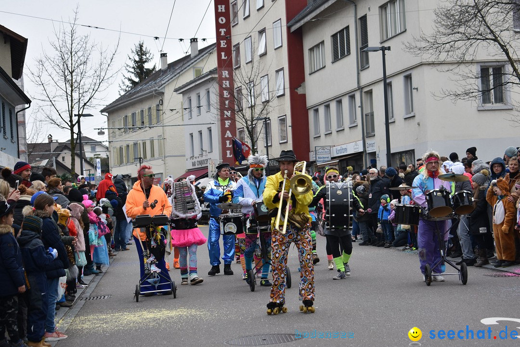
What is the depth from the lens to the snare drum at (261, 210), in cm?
996.9
